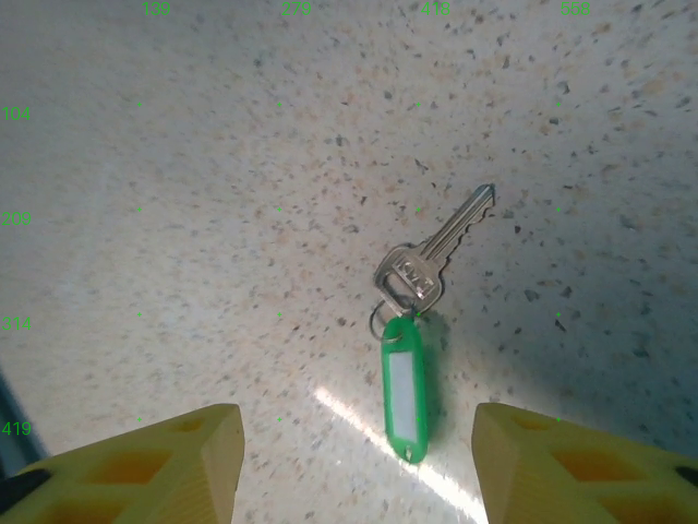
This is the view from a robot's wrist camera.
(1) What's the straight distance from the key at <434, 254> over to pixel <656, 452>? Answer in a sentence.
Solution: distance from the key at <434, 254> to pixel <656, 452> is roughly 9.0cm
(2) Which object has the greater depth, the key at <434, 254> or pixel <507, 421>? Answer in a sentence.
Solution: Of the key at <434, 254> and pixel <507, 421>, the one with the larger depth is the key at <434, 254>.
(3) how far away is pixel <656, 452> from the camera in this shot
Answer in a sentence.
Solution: Along the camera's viewing axis, pixel <656, 452> is 6.7cm out.
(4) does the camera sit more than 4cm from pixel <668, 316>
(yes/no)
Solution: yes
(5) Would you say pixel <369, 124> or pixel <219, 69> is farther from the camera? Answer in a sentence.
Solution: In terms of distance to the camera, between pixel <369, 124> and pixel <219, 69> the larger belongs to pixel <219, 69>.
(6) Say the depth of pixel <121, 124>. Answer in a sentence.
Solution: Pixel <121, 124> sits 27.7cm from the camera.
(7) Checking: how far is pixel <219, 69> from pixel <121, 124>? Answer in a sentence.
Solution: A string stretched from pixel <219, 69> to pixel <121, 124> would measure 9.5cm.
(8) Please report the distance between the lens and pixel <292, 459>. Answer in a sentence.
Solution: The z-distance from the camera to pixel <292, 459> is 17.4cm.
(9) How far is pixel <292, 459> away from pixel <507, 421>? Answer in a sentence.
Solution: The real-world distance between pixel <292, 459> and pixel <507, 421> is approximately 12.0cm.
